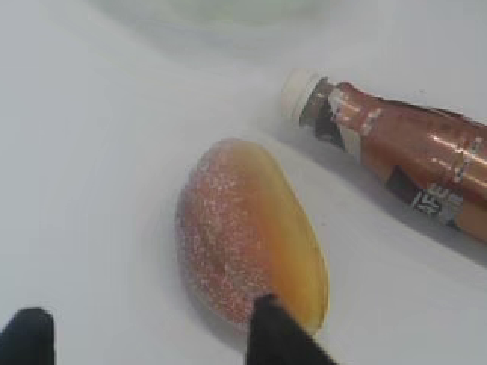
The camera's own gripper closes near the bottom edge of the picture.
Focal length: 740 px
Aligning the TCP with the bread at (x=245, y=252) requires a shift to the right.
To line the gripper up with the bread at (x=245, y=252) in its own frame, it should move 4.7 cm to the right and 8.9 cm down.
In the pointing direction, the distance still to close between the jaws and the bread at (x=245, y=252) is 20.7 cm.
